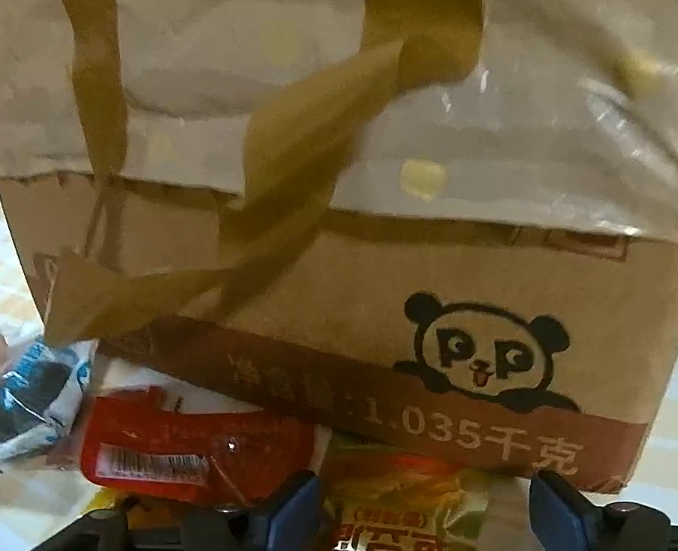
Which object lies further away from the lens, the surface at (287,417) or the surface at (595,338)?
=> surface at (287,417)
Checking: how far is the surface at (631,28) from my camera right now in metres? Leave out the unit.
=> 0.093
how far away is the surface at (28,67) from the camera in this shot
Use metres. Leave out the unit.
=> 0.183
